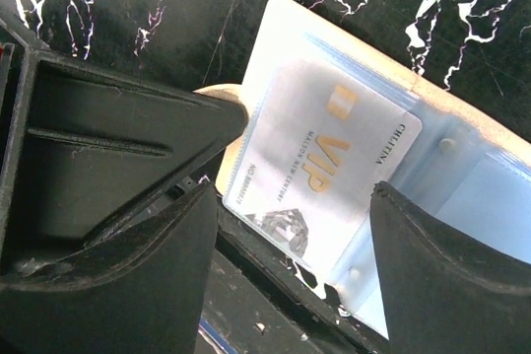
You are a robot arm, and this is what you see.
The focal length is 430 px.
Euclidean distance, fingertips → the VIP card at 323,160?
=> about 19mm
